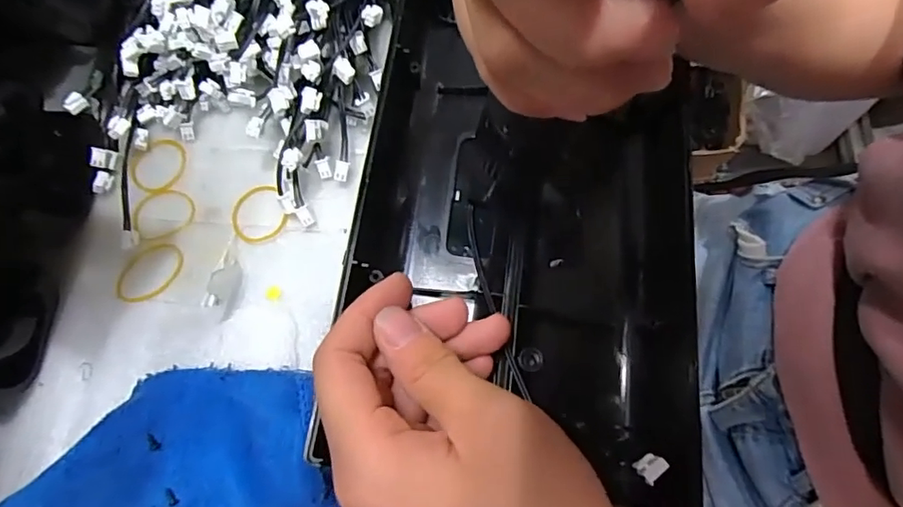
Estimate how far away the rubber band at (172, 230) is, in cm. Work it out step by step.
Opposite edges: (132, 215), (196, 215)
True span ≈ 3.2 cm
Span in pixels = 196 - 132 = 64 px
Focal length ≈ 540 px
Depth = focal length · true span / span in pixels = 540 · 3.2 / 64 = 27.0 cm
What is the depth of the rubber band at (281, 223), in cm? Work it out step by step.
Opposite edges: (260, 185), (260, 243)
True span ≈ 2.9 cm
Span in pixels = 243 - 185 = 58 px
Depth = focal length · true span / span in pixels = 540 · 2.9 / 58 = 27.0 cm
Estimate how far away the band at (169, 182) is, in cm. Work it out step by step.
Opposite edges: (128, 166), (186, 166)
True span ≈ 3.0 cm
Span in pixels = 186 - 128 = 58 px
Depth = focal length · true span / span in pixels = 540 · 3.0 / 58 = 27.9 cm
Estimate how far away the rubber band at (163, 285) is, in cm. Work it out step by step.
Opposite edges: (174, 243), (123, 301)
True span ≈ 3.7 cm
Span in pixels = √((174 - 123)² + (301 - 243)²) = 77 px
Depth = focal length · true span / span in pixels = 540 · 3.7 / 77 = 25.9 cm
